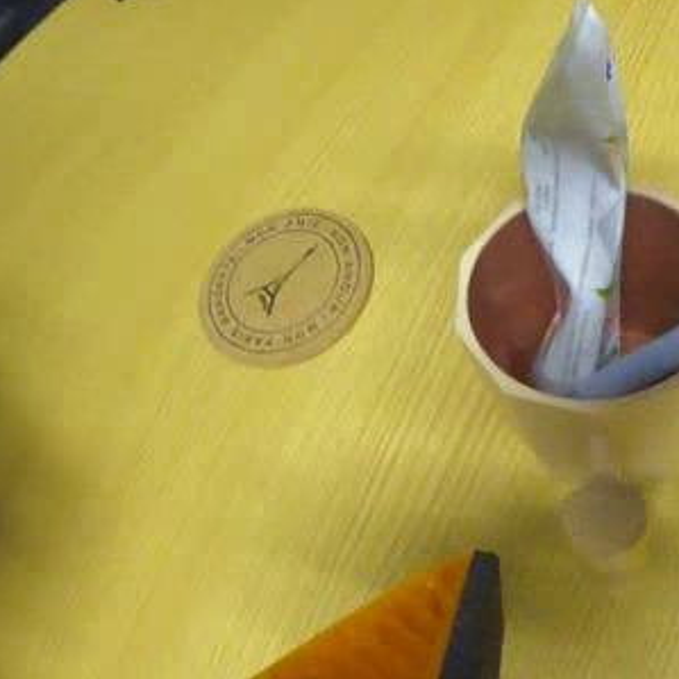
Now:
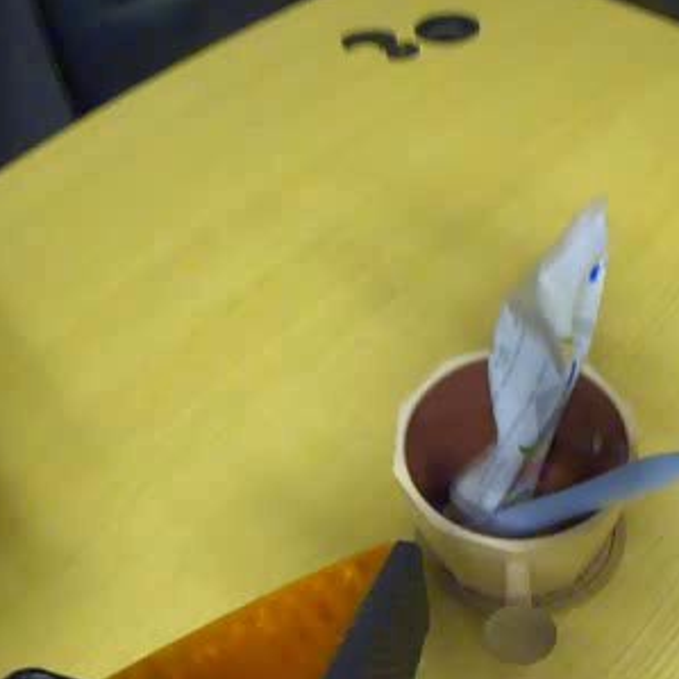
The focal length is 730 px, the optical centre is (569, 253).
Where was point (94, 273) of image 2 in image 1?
out of view
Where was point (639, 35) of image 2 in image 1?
out of view
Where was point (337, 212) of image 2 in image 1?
[125, 110]
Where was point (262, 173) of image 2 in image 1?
[68, 109]
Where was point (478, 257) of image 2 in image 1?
[234, 97]
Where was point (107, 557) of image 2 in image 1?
[0, 431]
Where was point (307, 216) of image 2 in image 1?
[105, 122]
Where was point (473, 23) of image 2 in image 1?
out of view
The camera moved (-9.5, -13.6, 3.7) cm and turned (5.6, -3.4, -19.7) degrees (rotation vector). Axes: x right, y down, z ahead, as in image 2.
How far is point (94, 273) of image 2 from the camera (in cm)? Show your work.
Same point in image 1: out of view, so can't triangulate
Estimated depth: about 37.9 cm
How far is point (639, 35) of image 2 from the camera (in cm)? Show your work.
Same point in image 1: out of view, so can't triangulate
Estimated depth: about 58.6 cm
